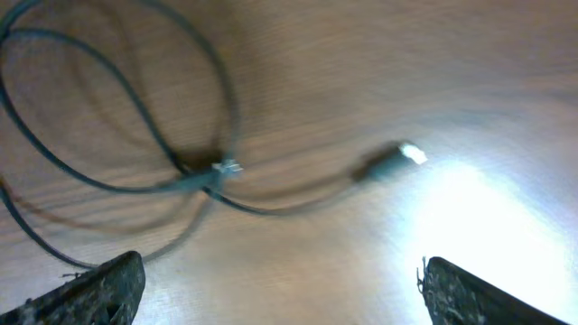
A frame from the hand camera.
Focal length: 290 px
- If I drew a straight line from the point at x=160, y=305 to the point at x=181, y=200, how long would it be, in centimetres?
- 9.1 centimetres
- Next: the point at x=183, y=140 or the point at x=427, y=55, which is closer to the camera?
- the point at x=427, y=55
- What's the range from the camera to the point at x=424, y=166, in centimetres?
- 17.5 centimetres
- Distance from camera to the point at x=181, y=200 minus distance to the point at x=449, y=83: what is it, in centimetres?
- 3.3 centimetres
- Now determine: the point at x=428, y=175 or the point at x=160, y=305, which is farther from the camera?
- the point at x=160, y=305
